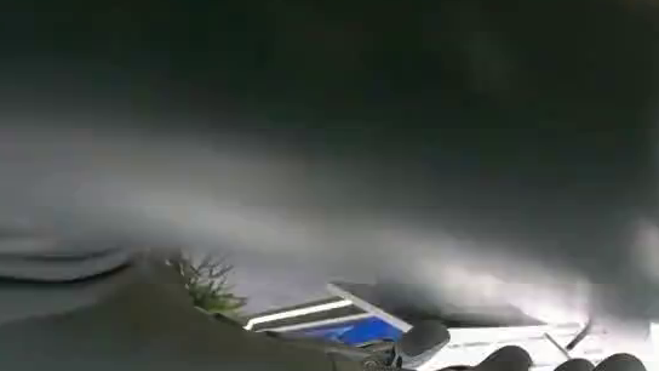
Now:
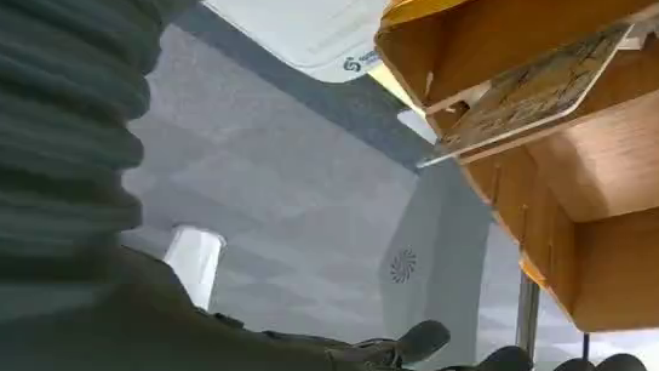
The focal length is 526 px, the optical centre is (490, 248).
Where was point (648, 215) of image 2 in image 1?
out of view
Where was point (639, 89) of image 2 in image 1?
out of view
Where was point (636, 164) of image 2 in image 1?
out of view
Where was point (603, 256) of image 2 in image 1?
out of view
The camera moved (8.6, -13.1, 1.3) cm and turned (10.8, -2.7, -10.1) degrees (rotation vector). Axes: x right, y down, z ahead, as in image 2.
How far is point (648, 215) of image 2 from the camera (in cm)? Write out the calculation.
Same point in image 1: out of view, so can't triangulate
Estimated depth: about 26.2 cm
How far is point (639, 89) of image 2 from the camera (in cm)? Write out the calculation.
Same point in image 1: out of view, so can't triangulate
Estimated depth: about 16.7 cm
